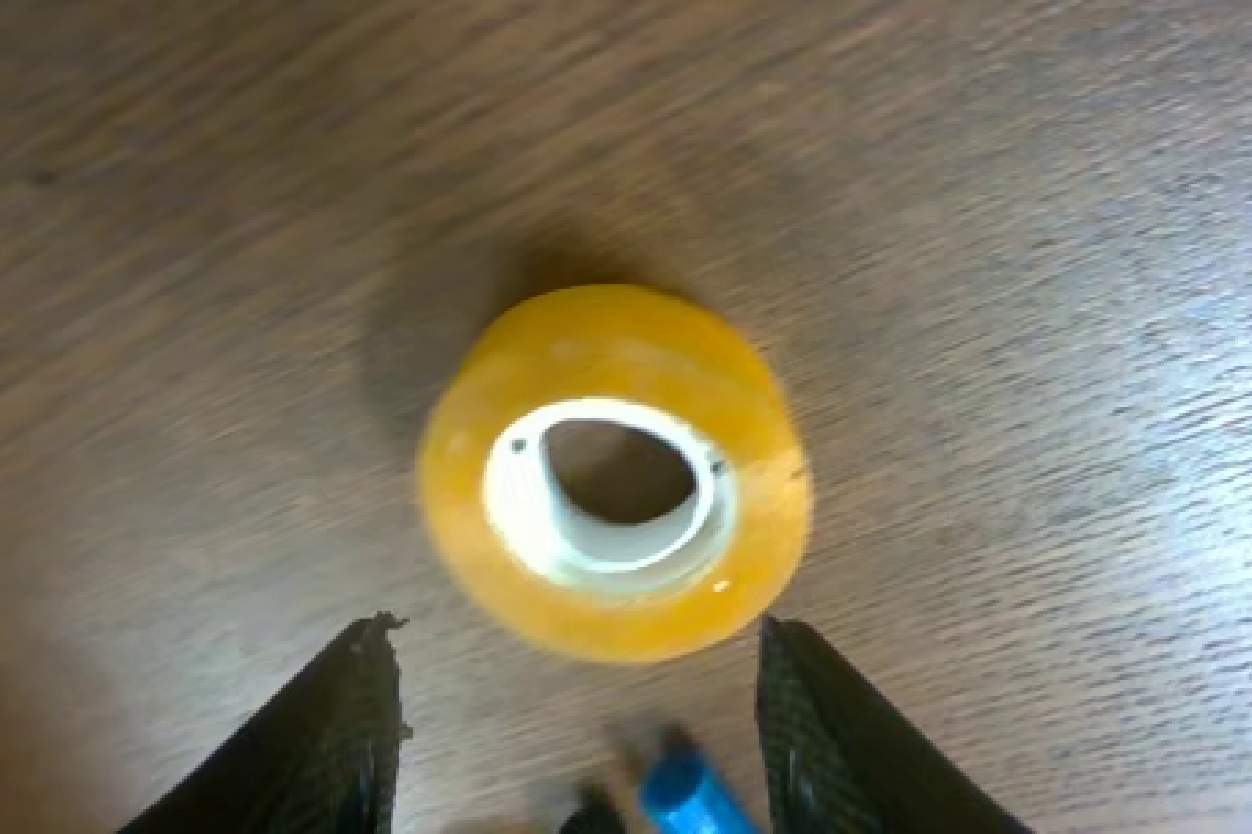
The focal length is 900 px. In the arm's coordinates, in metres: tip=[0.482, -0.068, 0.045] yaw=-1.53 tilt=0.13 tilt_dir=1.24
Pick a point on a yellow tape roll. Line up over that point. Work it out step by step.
Yellow tape roll: pixel (601, 353)
Where the gripper would land: (625, 426)
Gap right in the image: about -0.002 m
Gap up in the image: about 0.020 m
Image right, in the arm's axes = (cos(yaw), sin(yaw)) = (cos(-1.53), sin(-1.53)) = (0.041, -0.999)
Image up, in the arm's axes = (-sin(yaw), cos(yaw)) = (0.999, 0.041)
Move = gap right * image right + gap up * image up = -0.002 * (0.041, -0.999) + 0.020 * (0.999, 0.041) = (0.020, 0.003) m
Goal = tip + move = (0.482, -0.068) + (0.020, 0.003) = (0.502, -0.065) m
Distance to move = sqrt(0.020^2 + 0.003^2) = 0.02022 m
Already lined up (within 0.02 m)? 0.02022 >= 0.02, so no
